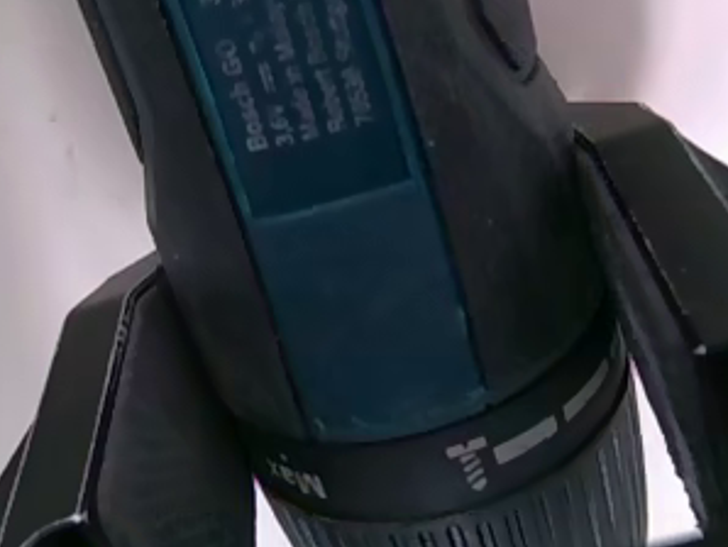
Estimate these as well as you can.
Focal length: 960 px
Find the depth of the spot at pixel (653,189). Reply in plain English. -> 2.8 inches.
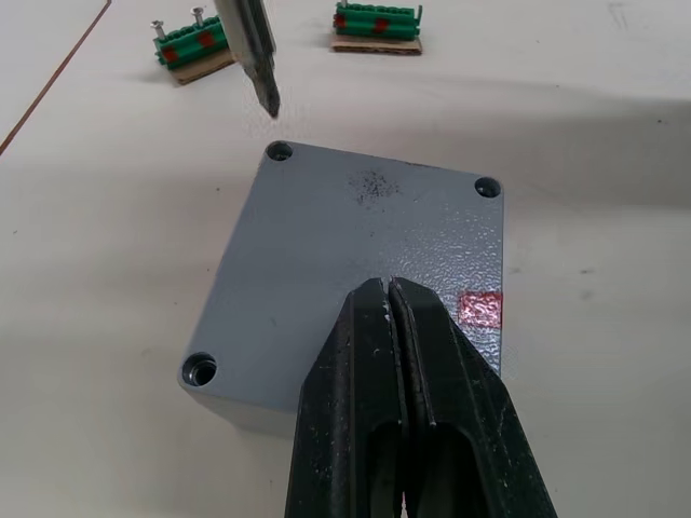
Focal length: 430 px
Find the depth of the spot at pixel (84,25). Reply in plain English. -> 9.5 inches.
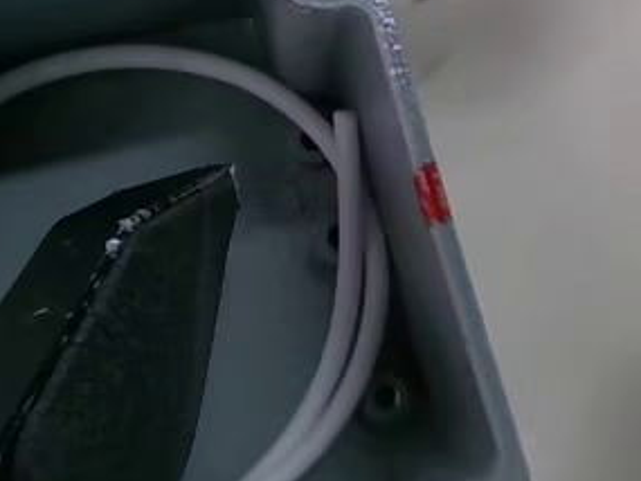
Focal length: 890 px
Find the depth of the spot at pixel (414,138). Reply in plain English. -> 3.6 inches.
